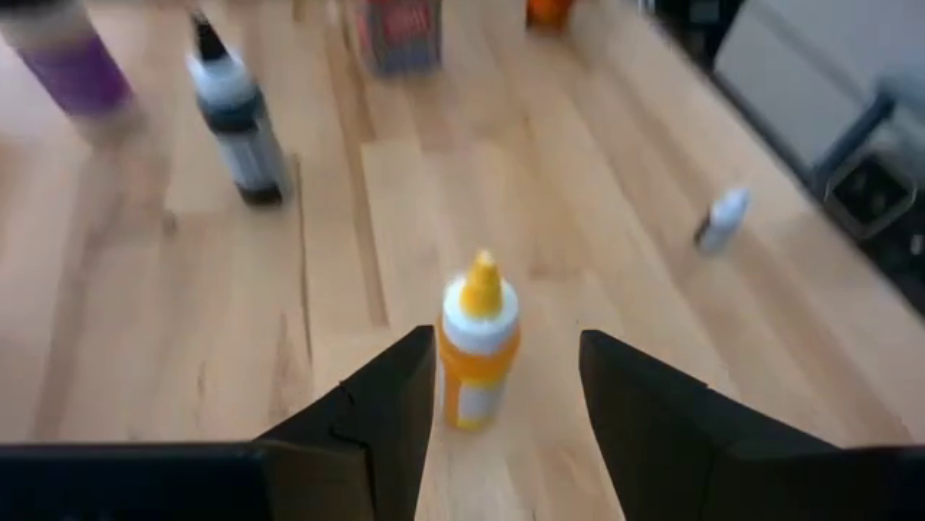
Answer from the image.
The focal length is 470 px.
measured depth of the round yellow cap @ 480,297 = 156 millimeters.
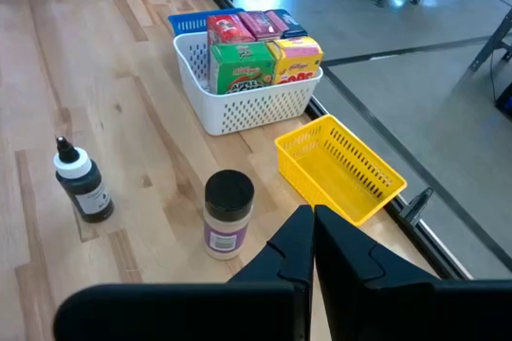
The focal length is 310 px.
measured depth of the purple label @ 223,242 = 318 millimeters.
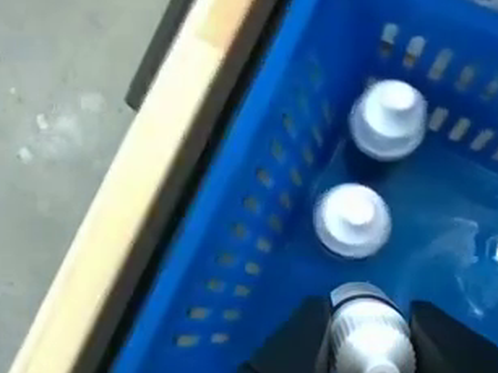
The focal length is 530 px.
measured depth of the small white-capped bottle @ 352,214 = 119 millimeters.
